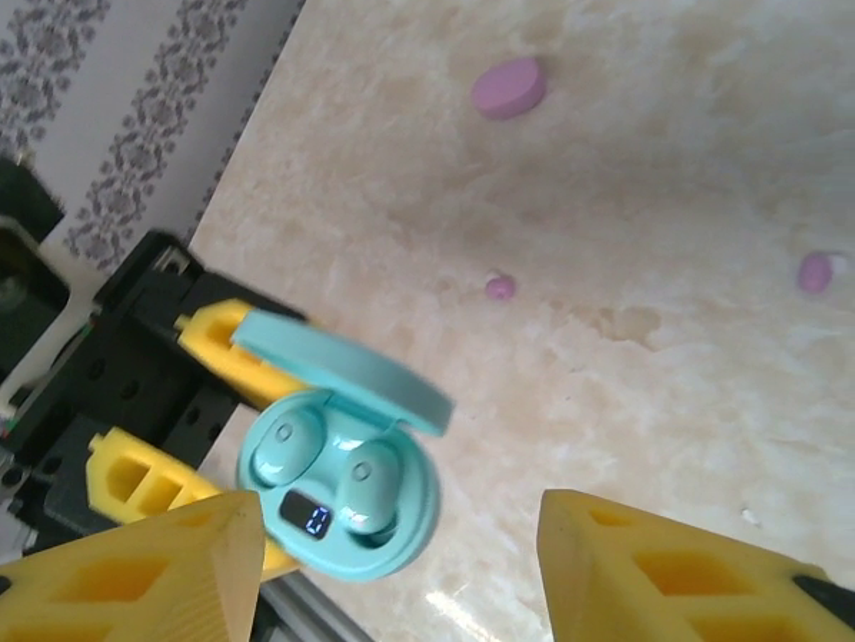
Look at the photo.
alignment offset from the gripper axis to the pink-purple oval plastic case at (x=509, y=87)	right: 9.2 centimetres, up: 3.3 centimetres
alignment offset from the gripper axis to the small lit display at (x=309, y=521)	left: 2.2 centimetres, down: 3.6 centimetres
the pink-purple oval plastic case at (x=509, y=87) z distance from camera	45.5 centimetres
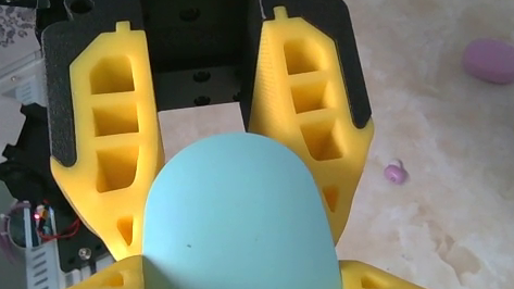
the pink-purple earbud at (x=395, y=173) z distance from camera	43.7 centimetres
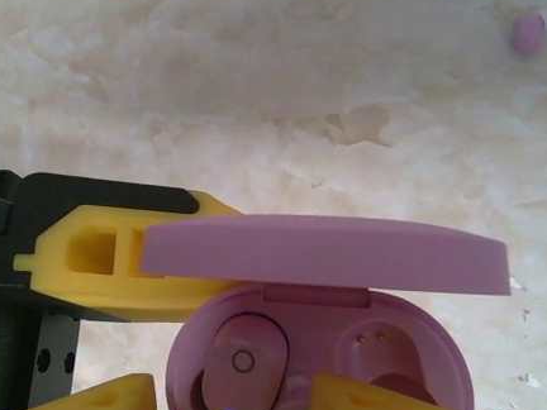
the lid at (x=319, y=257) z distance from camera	6.9 centimetres
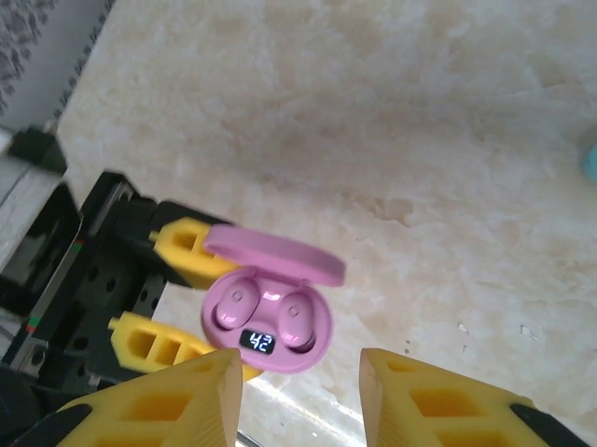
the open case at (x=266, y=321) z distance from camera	15.8 centimetres
